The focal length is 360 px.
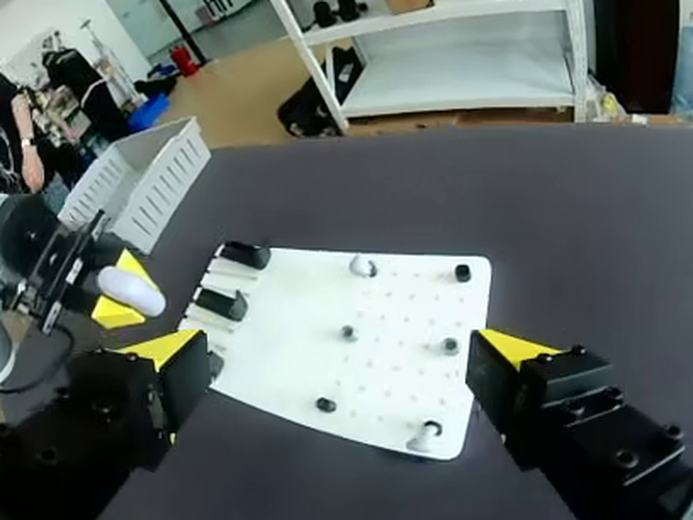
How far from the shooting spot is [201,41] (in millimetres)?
3319

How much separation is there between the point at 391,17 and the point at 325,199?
3.579 ft

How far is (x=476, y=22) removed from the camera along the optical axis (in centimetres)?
140.4

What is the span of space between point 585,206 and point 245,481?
1.224 feet

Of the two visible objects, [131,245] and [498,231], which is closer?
[498,231]

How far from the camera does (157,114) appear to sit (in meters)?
3.115

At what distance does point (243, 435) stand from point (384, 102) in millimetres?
1524

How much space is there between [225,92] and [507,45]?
7.767 feet

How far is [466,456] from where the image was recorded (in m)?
0.209

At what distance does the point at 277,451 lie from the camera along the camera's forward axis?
259mm

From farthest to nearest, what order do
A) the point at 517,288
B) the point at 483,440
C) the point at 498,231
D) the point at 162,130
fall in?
the point at 162,130 → the point at 498,231 → the point at 517,288 → the point at 483,440

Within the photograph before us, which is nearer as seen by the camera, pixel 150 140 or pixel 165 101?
pixel 150 140

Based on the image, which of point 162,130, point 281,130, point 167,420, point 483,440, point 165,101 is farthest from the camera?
point 165,101

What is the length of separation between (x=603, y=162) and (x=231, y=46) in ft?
13.486

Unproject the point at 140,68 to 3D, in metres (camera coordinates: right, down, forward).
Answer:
(-2.612, -2.285, 3.472)

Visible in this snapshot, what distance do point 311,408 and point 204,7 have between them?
4028 millimetres

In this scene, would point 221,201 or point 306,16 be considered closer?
point 221,201

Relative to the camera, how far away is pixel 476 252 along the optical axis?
290 millimetres

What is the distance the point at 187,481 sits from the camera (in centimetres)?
26.4

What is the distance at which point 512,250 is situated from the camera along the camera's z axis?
27.7 centimetres

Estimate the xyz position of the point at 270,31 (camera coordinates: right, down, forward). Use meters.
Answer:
(-0.802, -2.341, 3.119)

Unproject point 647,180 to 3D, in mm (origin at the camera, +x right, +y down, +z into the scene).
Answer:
(286, -62, 246)

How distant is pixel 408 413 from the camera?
23.6 centimetres
